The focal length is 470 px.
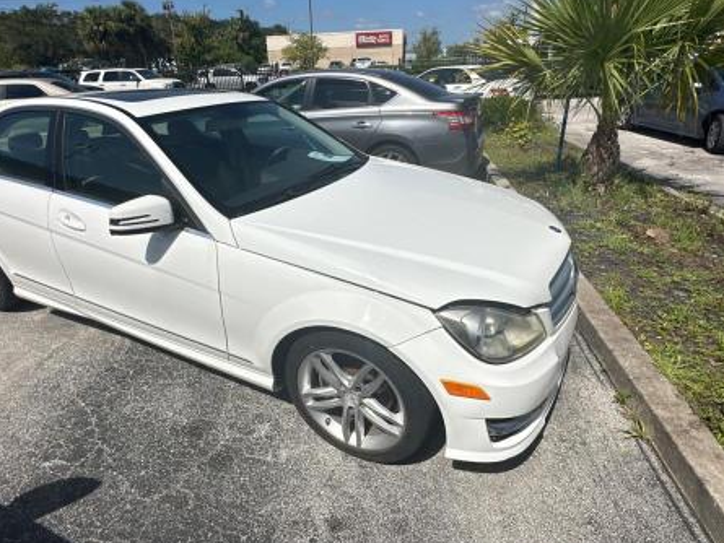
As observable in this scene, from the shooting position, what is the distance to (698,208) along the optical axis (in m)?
4.84

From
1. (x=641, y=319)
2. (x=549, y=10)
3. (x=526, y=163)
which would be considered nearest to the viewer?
(x=641, y=319)

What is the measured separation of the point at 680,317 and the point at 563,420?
1.22m

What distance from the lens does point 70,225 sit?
8.50ft

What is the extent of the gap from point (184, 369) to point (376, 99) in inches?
163

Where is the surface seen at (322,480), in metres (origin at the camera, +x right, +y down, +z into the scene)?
(-0.19, 0.96, 2.22)

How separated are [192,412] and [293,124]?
2.00 metres

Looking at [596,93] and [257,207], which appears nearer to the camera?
[257,207]

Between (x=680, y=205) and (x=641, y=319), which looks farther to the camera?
(x=680, y=205)

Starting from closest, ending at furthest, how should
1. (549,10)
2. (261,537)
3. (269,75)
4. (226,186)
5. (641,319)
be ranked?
(261,537)
(226,186)
(641,319)
(549,10)
(269,75)

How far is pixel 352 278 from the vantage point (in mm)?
1939

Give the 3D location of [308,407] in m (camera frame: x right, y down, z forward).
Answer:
(-0.27, 0.66, 2.34)

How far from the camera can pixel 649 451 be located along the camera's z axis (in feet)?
7.77

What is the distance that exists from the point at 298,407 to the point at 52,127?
2.25 m

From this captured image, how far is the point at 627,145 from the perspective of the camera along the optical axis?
29.5 feet

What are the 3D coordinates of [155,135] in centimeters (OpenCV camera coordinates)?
(-112, -73, 243)

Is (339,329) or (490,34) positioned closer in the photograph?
(339,329)

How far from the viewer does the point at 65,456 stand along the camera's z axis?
2311 millimetres

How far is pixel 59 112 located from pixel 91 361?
158 centimetres

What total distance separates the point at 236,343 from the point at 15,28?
72.1m

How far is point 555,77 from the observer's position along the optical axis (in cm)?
487

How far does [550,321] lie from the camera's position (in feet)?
6.81

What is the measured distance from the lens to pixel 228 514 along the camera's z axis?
2.05 metres
